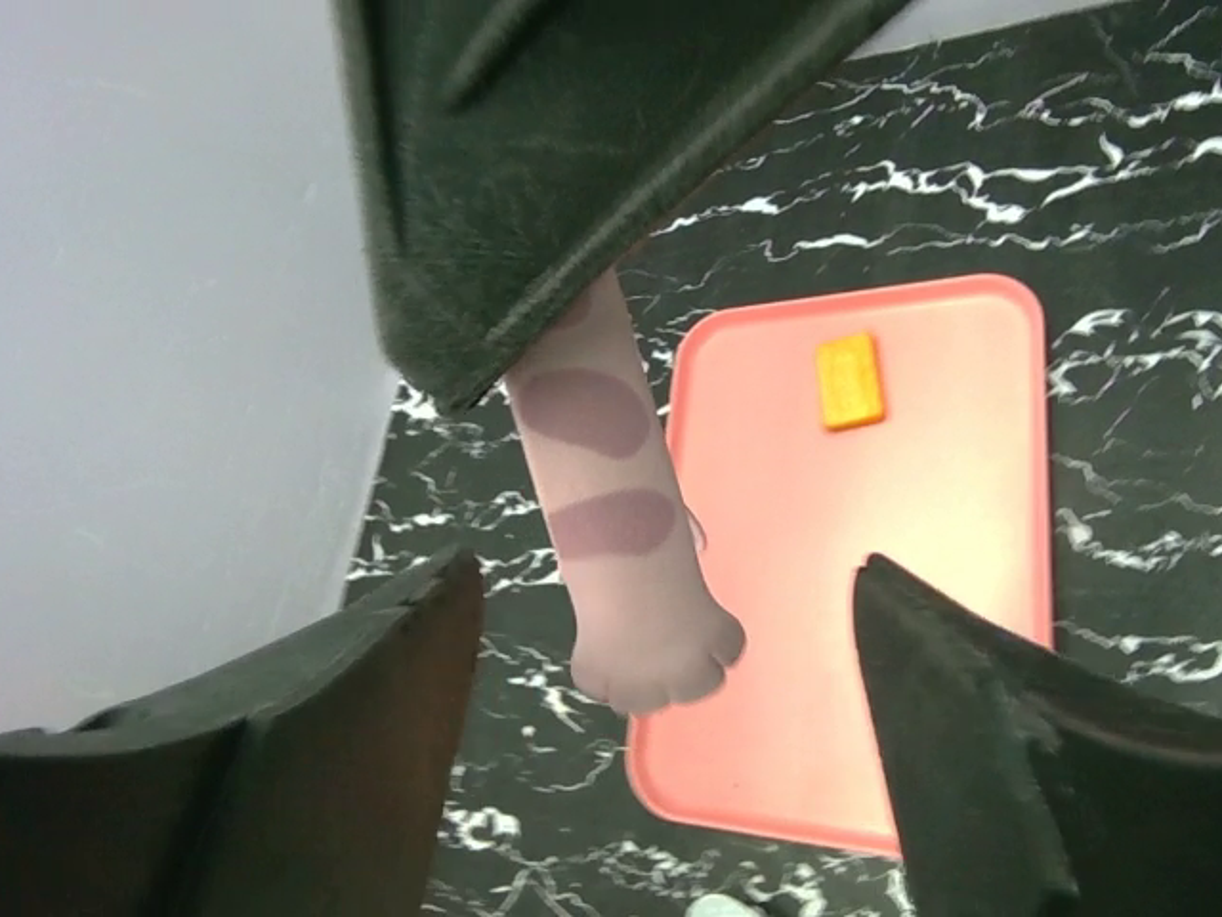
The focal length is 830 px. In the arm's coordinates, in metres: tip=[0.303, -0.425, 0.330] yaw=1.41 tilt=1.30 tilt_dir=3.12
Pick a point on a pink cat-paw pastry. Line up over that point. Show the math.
Pink cat-paw pastry: at (619, 535)
Going straight down, the gripper lands at: (664, 564)
Offset right in the picture ≈ 0.007 m (measured in the arm's xy plane; from this camera angle, the point appears left of the landing spot)
Offset up in the picture ≈ -0.004 m
Picture right, in the arm's axes = (cos(yaw), sin(yaw)) = (cos(1.41), sin(1.41)) = (0.160, 0.987)
Picture up, in the arm's axes = (-sin(yaw), cos(yaw)) = (-0.987, 0.160)
Move = offset right × picture right + offset up × picture up = 0.007 × (0.160, 0.987) + (-0.004) × (-0.987, 0.160) = (0.005, 0.006) m
New position = tip + move = (0.303, -0.425) + (0.005, 0.006) = (0.308, -0.419) m
Distance to move = √(0.005² + 0.006²) = 0.008 m
Already lined up (within 0.02 m)? 0.008 < 0.02, so yes
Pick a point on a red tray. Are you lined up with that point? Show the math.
Red tray: at (953, 497)
Going straight down, the gripper lands at: (664, 564)
Offset right in the picture ≈ 0.017 m
Offset up in the picture ≈ 0.112 m
Picture right, in the arm's axes = (cos(yaw), sin(yaw)) = (cos(1.41), sin(1.41)) = (0.160, 0.987)
Picture up, in the arm's axes = (-sin(yaw), cos(yaw)) = (-0.987, 0.160)
Move = offset right × picture right + offset up × picture up = 0.017 × (0.160, 0.987) + 0.112 × (-0.987, 0.160) = (-0.108, 0.035) m
New position = tip + move = (0.303, -0.425) + (-0.108, 0.035) = (0.195, -0.390) m
Distance to move = √((-0.108)² + 0.035²) = 0.114 m
Lined up (within 0.02 m)? 0.114 ≥ 0.02, so no
